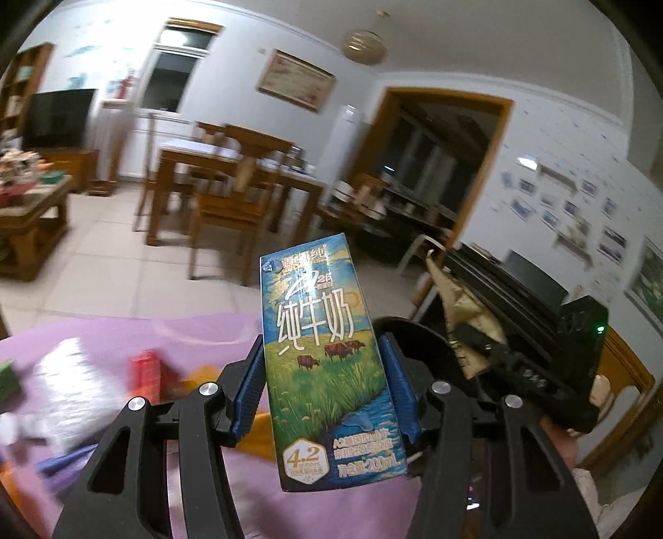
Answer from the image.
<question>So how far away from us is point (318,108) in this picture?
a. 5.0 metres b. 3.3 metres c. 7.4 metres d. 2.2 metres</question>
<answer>b</answer>
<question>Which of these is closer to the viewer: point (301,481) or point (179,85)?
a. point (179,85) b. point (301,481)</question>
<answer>b</answer>
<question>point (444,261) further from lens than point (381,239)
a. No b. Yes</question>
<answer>a</answer>
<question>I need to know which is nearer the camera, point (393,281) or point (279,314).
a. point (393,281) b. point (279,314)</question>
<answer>b</answer>
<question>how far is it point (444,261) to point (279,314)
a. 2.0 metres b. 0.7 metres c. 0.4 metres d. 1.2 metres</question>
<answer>a</answer>
